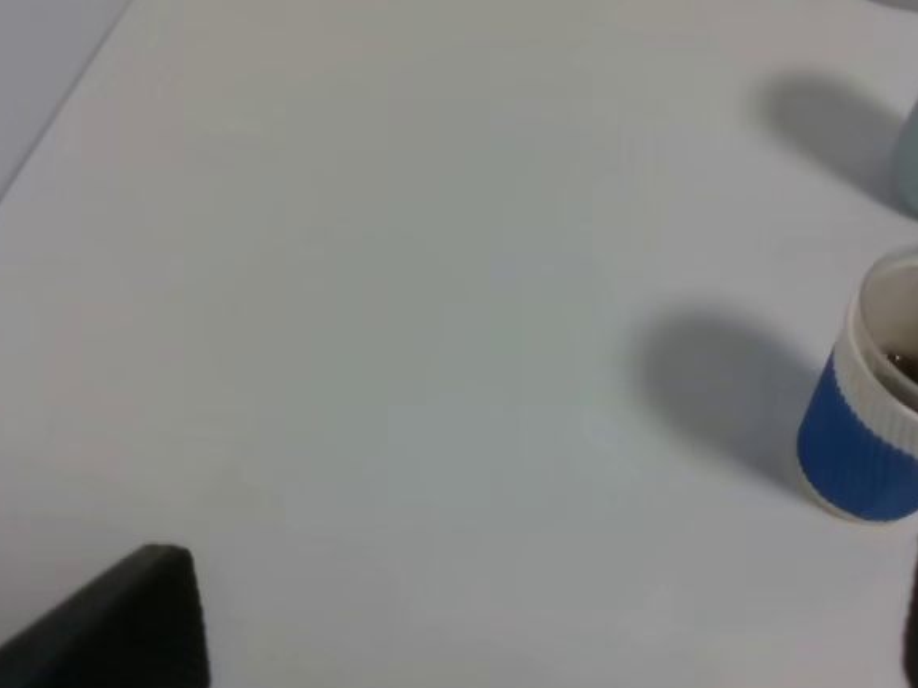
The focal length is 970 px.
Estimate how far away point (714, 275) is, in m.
0.444
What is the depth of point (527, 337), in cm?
41.4
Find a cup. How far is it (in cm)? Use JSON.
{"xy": [902, 415], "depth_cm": 29.6}
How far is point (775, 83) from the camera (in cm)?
54.0
